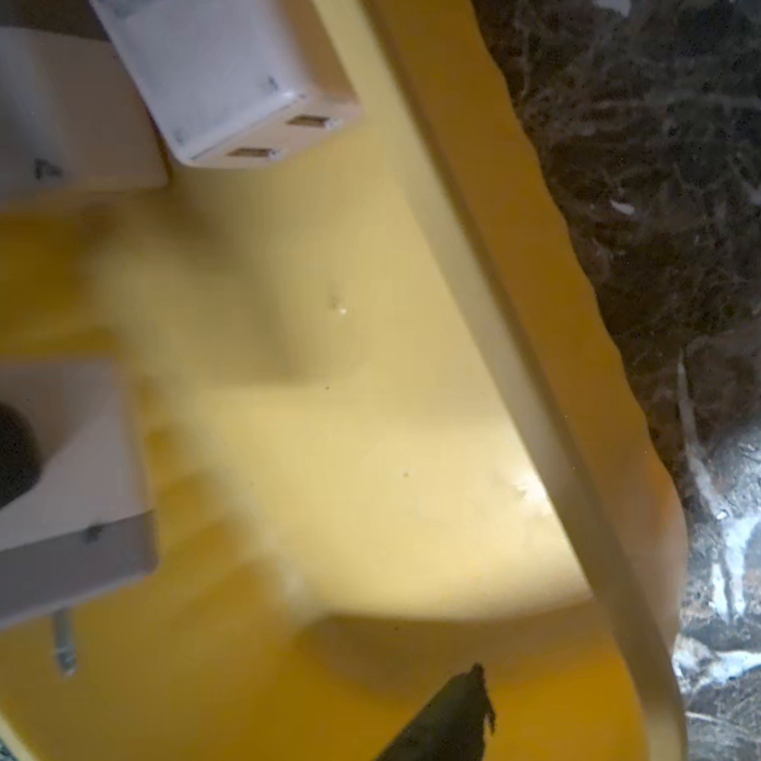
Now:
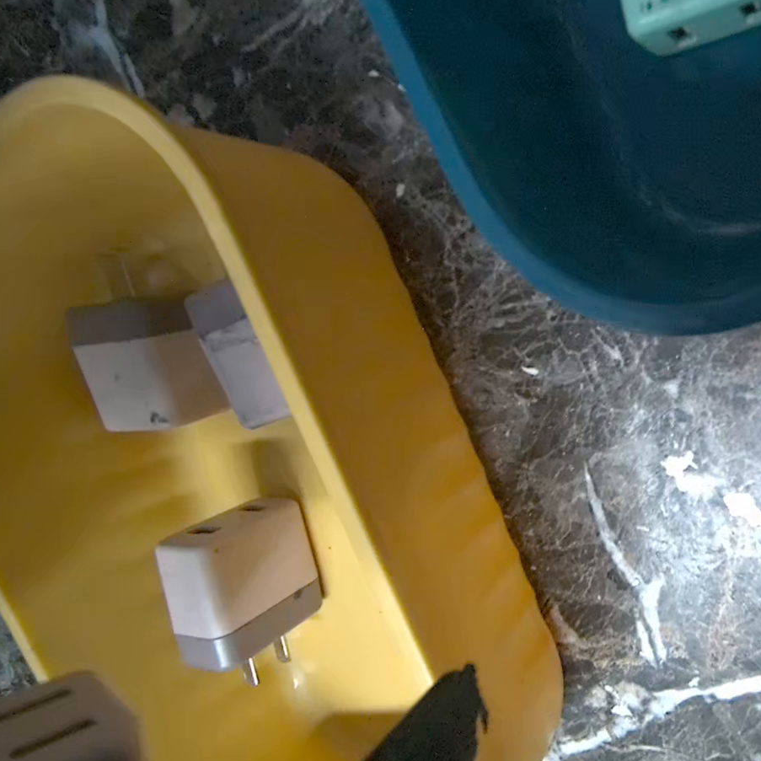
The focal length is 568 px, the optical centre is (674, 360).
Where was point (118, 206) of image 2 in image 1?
out of view
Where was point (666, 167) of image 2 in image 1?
out of view
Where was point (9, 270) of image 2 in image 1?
out of view
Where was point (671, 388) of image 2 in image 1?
out of view
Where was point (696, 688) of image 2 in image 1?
out of view
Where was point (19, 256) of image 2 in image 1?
out of view
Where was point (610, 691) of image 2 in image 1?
hidden
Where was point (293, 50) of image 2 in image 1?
out of view
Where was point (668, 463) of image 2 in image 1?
out of view
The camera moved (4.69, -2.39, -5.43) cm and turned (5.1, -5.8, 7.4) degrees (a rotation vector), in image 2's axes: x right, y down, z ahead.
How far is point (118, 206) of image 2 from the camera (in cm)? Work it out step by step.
Same point in image 1: out of view, so can't triangulate
Estimated depth: about 18.0 cm
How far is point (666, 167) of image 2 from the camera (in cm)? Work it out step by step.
Same point in image 1: out of view, so can't triangulate
Estimated depth: about 16.1 cm
